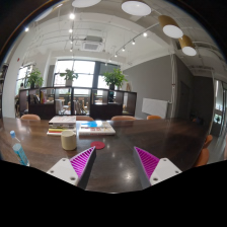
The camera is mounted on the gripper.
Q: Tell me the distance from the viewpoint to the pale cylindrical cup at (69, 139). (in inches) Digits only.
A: 16
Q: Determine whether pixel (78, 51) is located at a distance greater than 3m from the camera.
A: yes
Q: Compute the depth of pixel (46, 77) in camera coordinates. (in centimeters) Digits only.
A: 425
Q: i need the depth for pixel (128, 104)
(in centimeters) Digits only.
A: 242
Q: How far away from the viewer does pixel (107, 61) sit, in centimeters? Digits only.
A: 555
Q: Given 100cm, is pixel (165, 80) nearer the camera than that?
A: no
